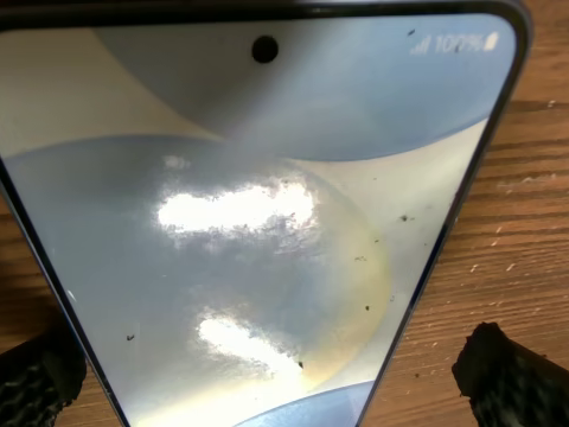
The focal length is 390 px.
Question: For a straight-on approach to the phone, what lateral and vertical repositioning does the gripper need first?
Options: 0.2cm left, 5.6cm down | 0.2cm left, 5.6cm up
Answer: 0.2cm left, 5.6cm up

